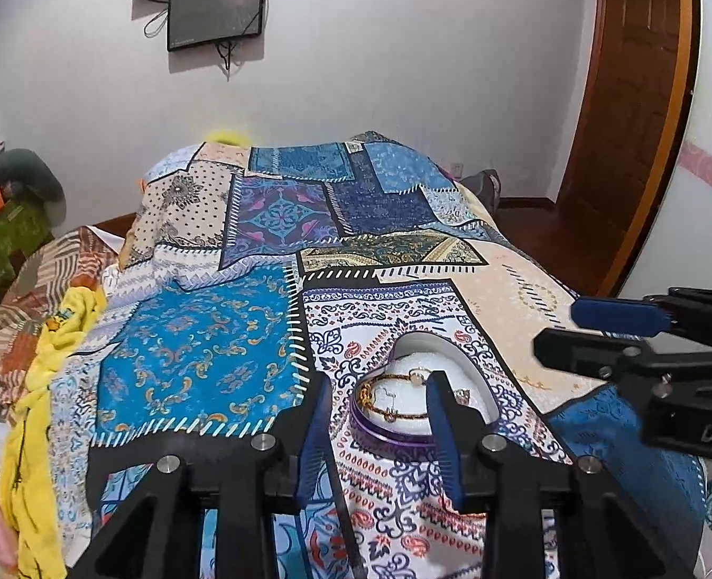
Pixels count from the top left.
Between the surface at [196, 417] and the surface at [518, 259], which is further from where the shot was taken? surface at [518, 259]
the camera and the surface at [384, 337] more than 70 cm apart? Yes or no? no
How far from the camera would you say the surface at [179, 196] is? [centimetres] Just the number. 53.5
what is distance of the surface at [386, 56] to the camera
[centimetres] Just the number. 120.8
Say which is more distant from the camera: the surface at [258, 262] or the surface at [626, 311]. surface at [258, 262]
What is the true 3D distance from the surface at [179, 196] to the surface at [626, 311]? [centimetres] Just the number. 65.5
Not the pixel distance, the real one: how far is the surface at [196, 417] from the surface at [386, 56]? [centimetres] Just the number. 154.9
